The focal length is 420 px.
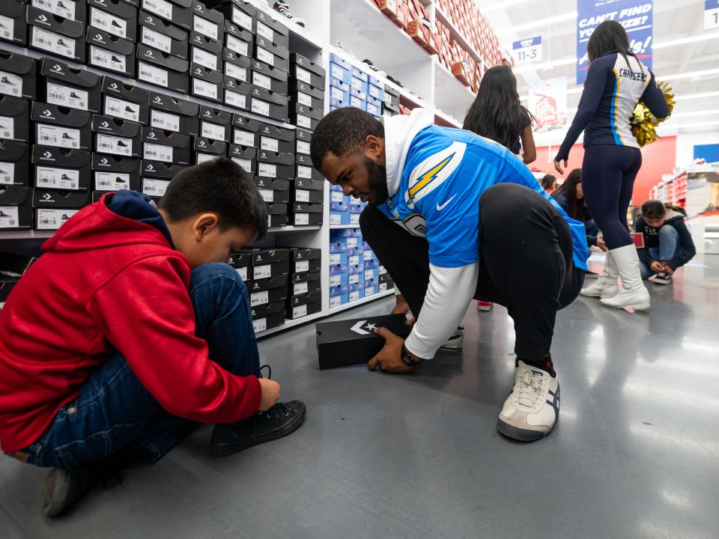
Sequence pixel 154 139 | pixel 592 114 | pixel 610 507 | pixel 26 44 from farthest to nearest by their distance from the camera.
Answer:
pixel 592 114 → pixel 154 139 → pixel 26 44 → pixel 610 507

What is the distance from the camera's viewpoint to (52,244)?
68 centimetres

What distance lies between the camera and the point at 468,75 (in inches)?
150

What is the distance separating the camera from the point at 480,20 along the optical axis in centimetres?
453

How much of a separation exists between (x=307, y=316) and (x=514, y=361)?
946mm

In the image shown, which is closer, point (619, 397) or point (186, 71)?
point (619, 397)

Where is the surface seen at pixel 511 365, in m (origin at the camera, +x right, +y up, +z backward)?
(0.49, -0.31, -1.31)

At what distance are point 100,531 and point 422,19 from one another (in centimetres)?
308

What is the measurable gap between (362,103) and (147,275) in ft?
6.24

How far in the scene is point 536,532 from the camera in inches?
23.7

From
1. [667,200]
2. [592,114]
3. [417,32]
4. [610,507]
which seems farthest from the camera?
[667,200]

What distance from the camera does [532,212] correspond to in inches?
34.7

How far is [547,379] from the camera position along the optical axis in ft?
3.14

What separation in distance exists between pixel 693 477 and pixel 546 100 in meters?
7.20

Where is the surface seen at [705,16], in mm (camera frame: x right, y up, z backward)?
(3911, 2858, -4486)

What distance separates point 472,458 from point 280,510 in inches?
14.4

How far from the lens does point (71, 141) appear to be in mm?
1084

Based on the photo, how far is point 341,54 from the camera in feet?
6.89

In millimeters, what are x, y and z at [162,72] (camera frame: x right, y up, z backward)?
(-606, 608, -1326)

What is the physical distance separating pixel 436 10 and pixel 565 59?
24.5 feet

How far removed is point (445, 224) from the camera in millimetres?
930

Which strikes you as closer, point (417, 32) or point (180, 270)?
point (180, 270)

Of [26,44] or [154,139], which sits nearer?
[26,44]
